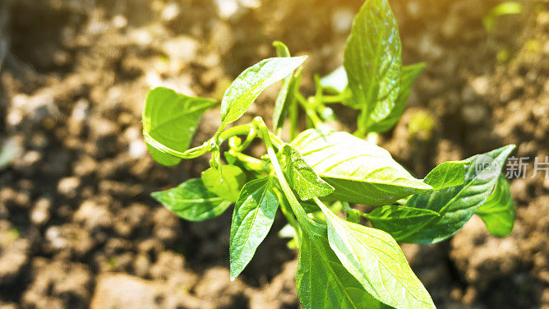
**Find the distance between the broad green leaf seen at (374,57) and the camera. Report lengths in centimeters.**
About 32.3 cm.

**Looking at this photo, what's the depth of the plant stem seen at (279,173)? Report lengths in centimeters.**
Approximately 26.7 cm.

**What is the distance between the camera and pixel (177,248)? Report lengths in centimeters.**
It's roughly 47.2 cm from the lens.

